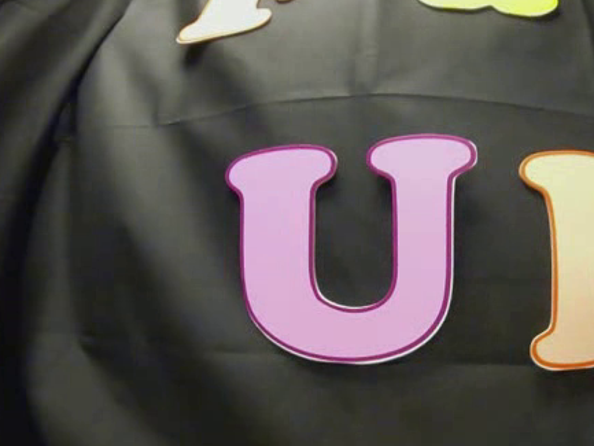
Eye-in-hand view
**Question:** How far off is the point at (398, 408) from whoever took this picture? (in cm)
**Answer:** about 46.3 cm

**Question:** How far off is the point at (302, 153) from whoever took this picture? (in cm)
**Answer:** about 58.4 cm

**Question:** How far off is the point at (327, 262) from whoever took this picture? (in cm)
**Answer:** about 53.8 cm

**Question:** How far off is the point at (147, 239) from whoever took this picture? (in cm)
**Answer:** about 64.1 cm

